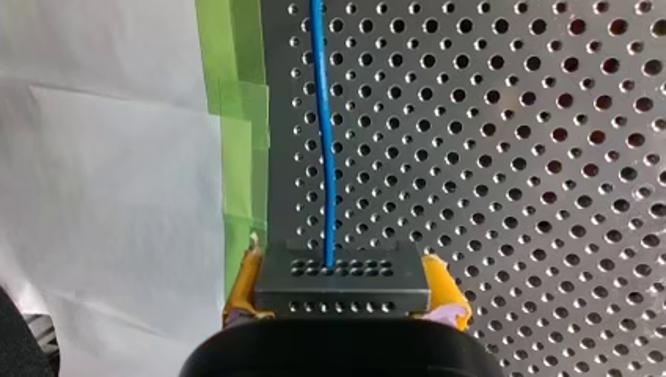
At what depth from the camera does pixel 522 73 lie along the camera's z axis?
27.9 cm

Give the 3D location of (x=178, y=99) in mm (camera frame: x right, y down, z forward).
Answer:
(-122, -79, 368)

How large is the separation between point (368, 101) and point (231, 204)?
0.145 metres

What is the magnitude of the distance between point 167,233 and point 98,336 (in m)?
0.204

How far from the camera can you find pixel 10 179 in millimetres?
487

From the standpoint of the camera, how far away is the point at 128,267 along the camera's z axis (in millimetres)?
473

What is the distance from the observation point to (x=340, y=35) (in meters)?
0.307

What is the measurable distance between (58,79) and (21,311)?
323 mm

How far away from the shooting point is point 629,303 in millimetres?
304

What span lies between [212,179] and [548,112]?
0.251 m

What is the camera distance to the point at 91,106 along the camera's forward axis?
401 millimetres

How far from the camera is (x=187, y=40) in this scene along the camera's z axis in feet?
1.136

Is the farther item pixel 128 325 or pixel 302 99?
pixel 128 325

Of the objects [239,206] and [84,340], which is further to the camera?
[84,340]

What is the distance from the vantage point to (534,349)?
338mm

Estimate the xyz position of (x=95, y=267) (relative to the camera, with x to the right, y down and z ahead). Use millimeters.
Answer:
(-251, 69, 497)

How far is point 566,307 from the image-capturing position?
12.56 inches

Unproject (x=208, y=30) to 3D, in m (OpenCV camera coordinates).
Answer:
(-0.090, -0.122, 0.338)

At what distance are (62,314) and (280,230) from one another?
0.357 meters

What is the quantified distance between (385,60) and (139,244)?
0.295 m

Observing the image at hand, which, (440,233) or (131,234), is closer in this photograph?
(440,233)

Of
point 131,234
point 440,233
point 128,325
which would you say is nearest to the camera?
point 440,233

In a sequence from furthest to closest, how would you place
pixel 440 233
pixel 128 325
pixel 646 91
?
pixel 128 325 → pixel 440 233 → pixel 646 91
